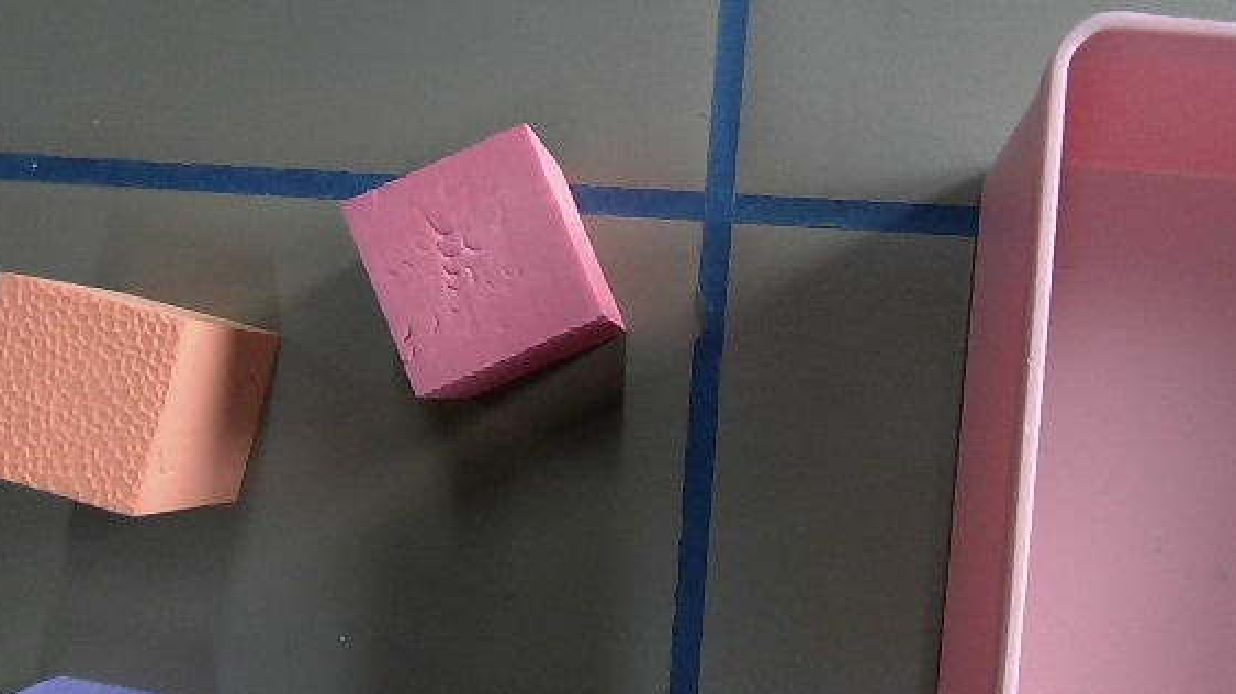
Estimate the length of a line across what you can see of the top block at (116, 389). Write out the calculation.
True size: about 6.1 cm
Endpoints: (87, 501), (141, 300)
Size in pixels = sqrt((141 - 87)^2 + (501 - 300)^2) = 208 px
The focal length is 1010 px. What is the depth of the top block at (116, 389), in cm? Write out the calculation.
Distance = focal length * true size / size in pixels = 1010 * 6.1 / 208 = 29.6 cm
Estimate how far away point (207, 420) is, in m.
0.320
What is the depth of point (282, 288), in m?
0.356
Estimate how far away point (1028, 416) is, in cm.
23.9
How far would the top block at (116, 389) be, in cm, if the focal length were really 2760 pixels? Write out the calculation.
Distance = focal length * true size / size in pixels = 2760 * 6.1 / 208 = 80.9 cm
